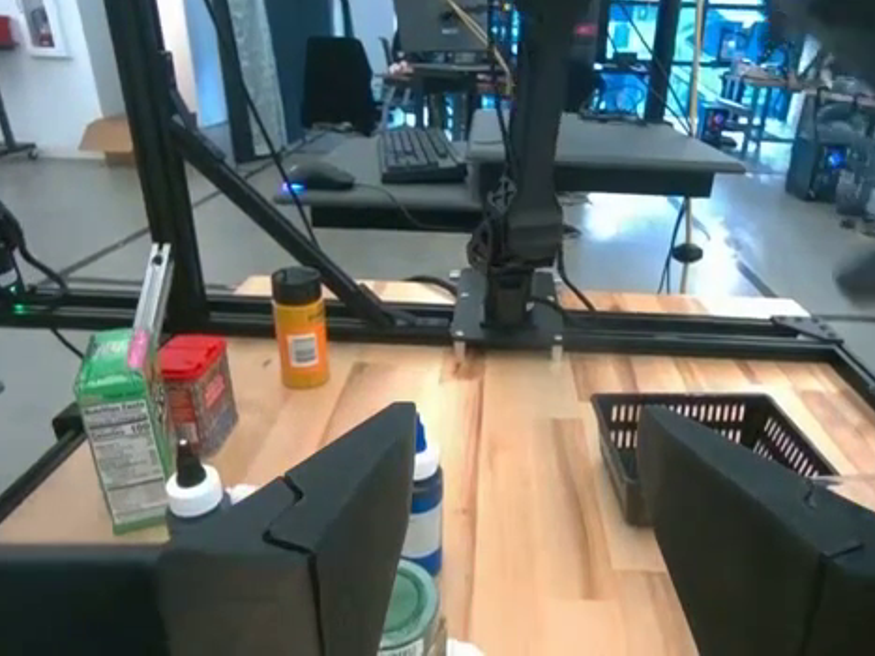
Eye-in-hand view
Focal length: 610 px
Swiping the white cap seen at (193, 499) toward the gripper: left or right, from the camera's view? right
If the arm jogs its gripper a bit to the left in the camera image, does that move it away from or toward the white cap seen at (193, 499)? toward
